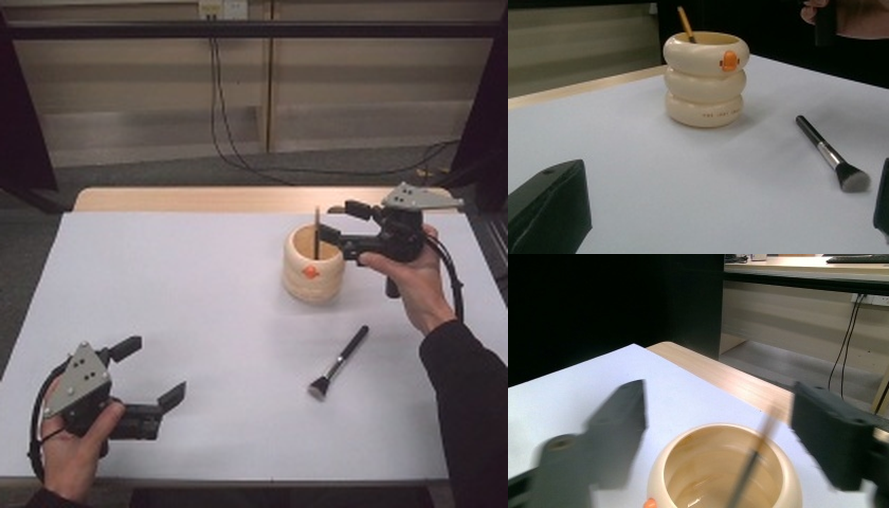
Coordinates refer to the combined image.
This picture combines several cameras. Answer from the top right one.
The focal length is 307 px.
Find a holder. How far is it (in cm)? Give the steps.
Location: (707, 80)
Endpoints: (666, 70), (746, 80)
Span in the image = sqrt((746 - 666)**2 + (80 - 70)**2) = 81 px
Real span ~ 9.5 cm
Depth = focal length * real span / span in the image = 307 * 9.5 / 81 = 36.0 cm
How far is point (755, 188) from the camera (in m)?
0.277
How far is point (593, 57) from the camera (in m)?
1.621
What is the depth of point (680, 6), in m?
1.425
